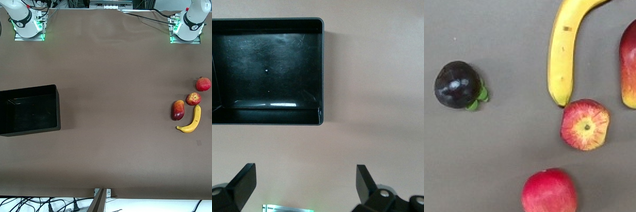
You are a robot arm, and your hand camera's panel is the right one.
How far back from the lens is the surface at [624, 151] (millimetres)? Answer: 590 millimetres, roughly.
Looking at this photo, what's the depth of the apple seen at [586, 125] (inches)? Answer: Maybe 20.7 inches.
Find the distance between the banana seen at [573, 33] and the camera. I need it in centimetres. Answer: It's 53.8 centimetres away.
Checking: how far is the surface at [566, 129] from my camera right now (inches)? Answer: Somewhere near 20.8 inches.
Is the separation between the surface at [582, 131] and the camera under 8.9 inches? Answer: no
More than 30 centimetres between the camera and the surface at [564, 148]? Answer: yes
